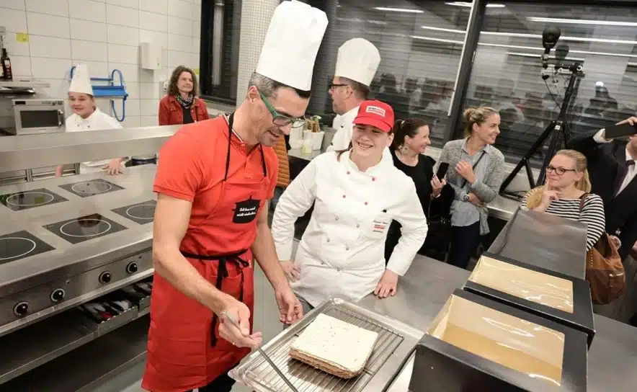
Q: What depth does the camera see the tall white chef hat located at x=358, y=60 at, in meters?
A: 2.841 meters
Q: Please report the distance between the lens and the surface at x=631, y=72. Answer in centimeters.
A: 331.1 centimeters
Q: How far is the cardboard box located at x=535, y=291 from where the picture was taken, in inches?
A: 52.8 inches
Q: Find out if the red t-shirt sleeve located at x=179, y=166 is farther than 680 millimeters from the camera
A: yes
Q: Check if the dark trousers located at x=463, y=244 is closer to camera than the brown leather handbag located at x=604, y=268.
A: no
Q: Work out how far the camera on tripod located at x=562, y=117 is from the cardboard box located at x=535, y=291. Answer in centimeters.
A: 222.1 centimeters
